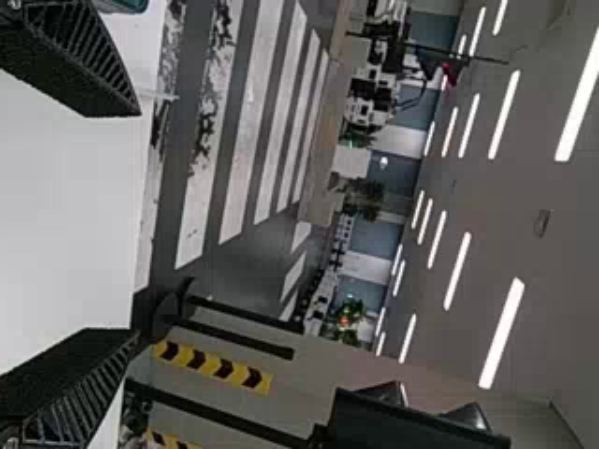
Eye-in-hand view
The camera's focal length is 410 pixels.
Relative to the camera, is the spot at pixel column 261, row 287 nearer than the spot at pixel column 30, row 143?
no
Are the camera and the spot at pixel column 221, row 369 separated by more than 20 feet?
no
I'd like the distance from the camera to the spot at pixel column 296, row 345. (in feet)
10.0 feet
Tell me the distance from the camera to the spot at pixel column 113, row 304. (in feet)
2.2 feet
